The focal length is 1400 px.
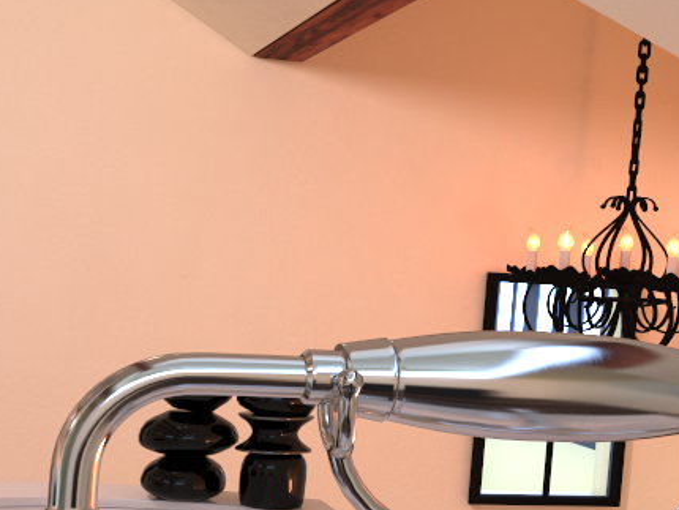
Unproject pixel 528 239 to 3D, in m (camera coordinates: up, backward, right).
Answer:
(0.04, -3.59, 0.48)

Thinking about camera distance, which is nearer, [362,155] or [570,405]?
[570,405]

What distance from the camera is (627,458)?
12.8 ft

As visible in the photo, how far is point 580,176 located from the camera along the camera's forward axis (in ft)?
12.6

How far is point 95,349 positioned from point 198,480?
143 cm

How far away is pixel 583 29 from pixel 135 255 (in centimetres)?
137

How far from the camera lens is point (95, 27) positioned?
3.51 m

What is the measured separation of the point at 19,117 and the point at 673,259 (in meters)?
1.61

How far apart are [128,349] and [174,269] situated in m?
0.23

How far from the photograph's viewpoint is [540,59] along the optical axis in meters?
3.81

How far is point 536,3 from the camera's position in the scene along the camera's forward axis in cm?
381

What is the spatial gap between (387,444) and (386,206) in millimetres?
634

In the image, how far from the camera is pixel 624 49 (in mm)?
3878

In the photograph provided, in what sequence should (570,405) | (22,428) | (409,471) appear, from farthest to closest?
(409,471) > (22,428) > (570,405)

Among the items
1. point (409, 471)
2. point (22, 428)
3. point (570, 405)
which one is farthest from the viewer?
point (409, 471)

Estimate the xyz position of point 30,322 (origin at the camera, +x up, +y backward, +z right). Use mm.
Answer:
(-169, -3464, -761)

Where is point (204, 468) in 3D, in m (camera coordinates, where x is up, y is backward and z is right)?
(-0.33, -2.15, -0.21)

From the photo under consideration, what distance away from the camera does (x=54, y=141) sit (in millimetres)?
3481

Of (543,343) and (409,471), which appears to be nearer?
(543,343)

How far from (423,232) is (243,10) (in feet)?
2.68

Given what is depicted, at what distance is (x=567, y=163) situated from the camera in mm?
3833

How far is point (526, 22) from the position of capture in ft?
12.5

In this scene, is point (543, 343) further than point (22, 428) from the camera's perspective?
No
